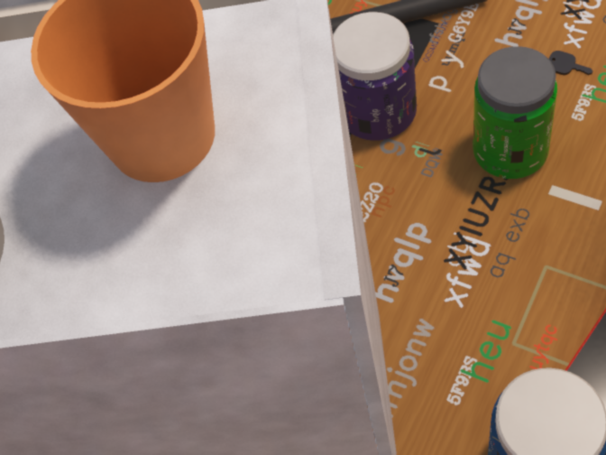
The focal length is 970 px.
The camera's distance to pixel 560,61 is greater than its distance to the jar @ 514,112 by 15 cm.
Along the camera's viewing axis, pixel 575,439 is 71 cm out.
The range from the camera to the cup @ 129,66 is 50 cm.
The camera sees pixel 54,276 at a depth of 48 cm.
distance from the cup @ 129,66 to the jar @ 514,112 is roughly 46 cm
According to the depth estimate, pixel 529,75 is 87 cm from the camera.
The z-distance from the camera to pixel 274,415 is 57 cm.
